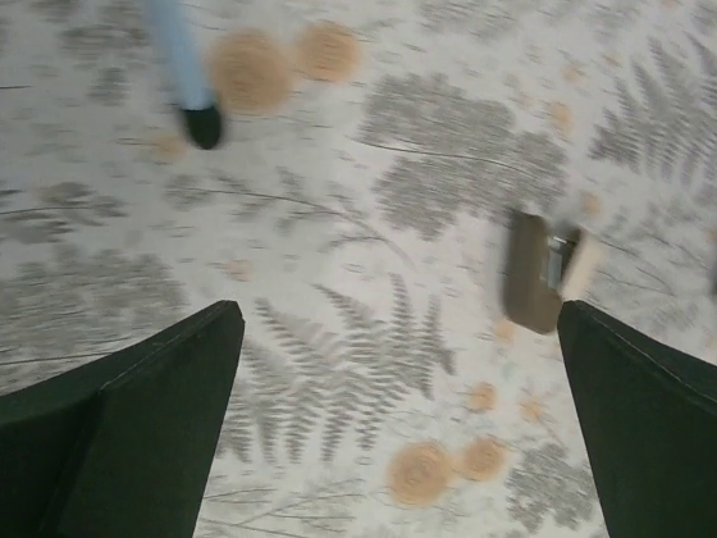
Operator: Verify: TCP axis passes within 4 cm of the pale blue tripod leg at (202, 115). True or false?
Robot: False
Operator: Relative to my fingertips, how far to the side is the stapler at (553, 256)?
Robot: Right by 8.3 cm
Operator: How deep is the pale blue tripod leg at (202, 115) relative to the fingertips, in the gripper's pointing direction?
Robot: 11.1 cm
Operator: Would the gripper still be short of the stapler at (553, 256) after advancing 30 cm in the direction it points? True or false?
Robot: False
